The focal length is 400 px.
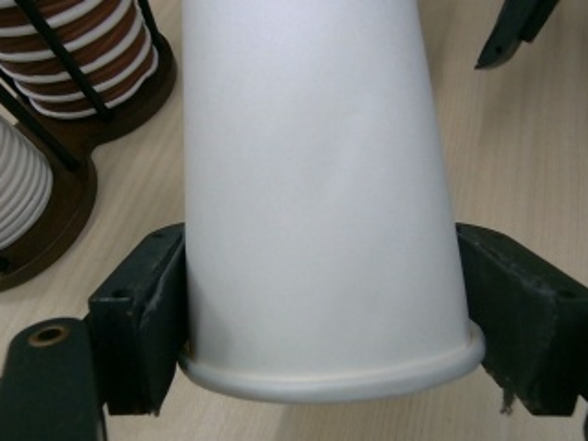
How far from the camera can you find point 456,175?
21.3 centimetres

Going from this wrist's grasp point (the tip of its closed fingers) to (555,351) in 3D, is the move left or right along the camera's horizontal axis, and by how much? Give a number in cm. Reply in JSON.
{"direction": "right", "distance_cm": 3.5}

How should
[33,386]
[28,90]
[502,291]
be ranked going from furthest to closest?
[28,90], [502,291], [33,386]

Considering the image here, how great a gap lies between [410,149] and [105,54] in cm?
20.6

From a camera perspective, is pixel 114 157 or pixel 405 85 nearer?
pixel 405 85

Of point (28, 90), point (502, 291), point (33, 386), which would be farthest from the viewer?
point (28, 90)

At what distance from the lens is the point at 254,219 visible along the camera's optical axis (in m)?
0.07

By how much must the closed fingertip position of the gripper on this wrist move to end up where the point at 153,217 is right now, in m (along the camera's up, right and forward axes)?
(0.009, -0.086, 0.105)

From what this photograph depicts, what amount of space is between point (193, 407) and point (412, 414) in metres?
0.09

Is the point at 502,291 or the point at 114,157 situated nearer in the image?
the point at 502,291

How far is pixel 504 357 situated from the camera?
0.248ft

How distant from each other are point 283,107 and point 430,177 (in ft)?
0.10

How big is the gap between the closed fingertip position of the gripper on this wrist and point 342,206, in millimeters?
46

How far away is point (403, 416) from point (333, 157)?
0.440 ft

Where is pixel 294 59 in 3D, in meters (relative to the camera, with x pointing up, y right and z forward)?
(0.028, 0.000, 0.070)

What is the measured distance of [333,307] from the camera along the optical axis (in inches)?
2.63

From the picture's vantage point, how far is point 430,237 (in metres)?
0.07

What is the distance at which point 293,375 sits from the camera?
66mm

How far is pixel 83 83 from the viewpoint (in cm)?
21.6

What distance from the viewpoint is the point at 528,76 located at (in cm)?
24.3

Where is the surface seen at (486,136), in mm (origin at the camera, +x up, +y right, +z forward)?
(47, 108, 224)

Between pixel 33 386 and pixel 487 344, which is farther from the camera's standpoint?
pixel 487 344

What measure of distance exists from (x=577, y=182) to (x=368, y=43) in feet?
0.61

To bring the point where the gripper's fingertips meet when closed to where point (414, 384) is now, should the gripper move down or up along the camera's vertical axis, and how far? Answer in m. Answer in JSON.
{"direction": "down", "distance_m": 0.020}

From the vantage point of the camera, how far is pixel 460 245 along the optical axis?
0.281 ft

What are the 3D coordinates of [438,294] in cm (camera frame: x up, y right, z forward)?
(-1.3, 2.6, 7.2)

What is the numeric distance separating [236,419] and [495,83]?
0.772ft
